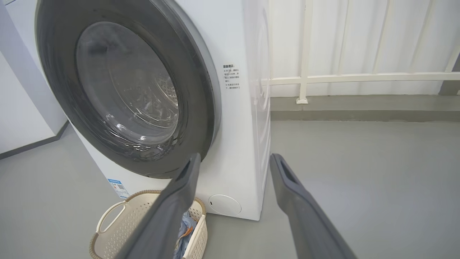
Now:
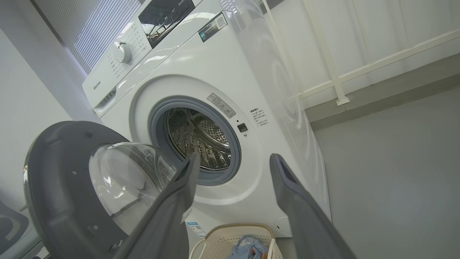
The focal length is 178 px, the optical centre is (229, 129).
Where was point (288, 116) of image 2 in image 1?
[259, 91]
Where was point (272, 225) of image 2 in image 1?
[205, 200]
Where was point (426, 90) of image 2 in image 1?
[370, 115]
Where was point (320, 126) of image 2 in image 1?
[277, 117]
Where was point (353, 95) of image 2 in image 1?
[311, 98]
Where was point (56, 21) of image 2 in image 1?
out of view
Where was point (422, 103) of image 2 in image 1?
[363, 124]
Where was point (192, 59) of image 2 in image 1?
out of view
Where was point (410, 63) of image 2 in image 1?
[366, 87]
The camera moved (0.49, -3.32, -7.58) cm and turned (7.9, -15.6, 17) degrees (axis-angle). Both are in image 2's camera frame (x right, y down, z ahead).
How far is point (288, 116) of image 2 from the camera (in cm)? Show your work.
In image 1: (259, 91)
Lens distortion: small
Without the rotation = (259, 91) rotated by (-7.9, 15.6, -17) degrees = (301, 99)
Disparity in y = 99 - 116 = -17 px
Pixels from centre = 99 - 129 = -30 px
Depth = (focal length * move down - pixels from centre * move ahead) / disparity = (178 * (-3.32) - (-30) * (-7.58)) / (-17) = (-590.96 - 227.4) / (-17) = -818.36 / (-17) = 48.1 cm
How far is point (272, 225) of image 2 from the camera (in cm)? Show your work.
In image 1: (205, 200)
Lens distortion: small
Without the rotation = (205, 200) rotated by (-7.9, 15.6, -17) degrees = (281, 229)
Disparity in x = 281 - 272 = 9 px, too small to triangulate
Depth by eye ≈ 58.3 cm
